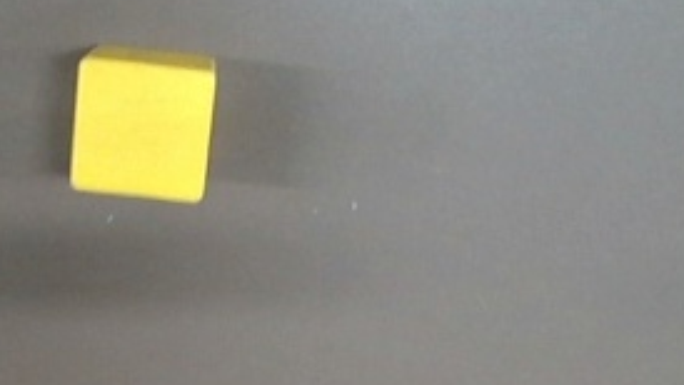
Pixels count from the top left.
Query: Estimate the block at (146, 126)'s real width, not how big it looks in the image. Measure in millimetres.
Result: Around 52 mm, I'd say.
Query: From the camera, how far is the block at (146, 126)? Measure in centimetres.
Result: 36.5 cm, roughly.
